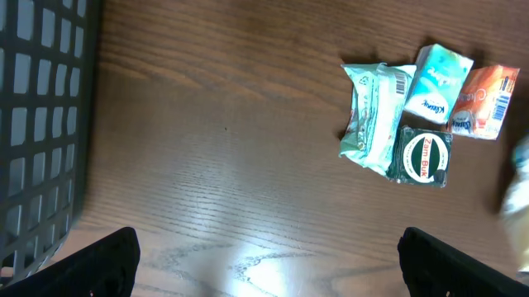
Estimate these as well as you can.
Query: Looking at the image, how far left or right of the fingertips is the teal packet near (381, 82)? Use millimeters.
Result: Measured sideways from the fingers, the position of the teal packet near (381, 82) is 119 mm right.
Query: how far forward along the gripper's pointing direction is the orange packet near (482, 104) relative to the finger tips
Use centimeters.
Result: In the pointing direction, the distance still to close between the jaws and the orange packet near (482, 104) is 20 cm.
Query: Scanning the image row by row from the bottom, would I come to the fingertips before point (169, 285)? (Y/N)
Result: N.
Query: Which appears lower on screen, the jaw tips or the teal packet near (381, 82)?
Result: The jaw tips are lower in the image.
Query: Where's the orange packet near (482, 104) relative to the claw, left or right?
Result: To line up with the orange packet near (482, 104), the gripper must shift right.
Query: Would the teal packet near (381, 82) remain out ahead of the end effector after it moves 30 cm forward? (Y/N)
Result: N
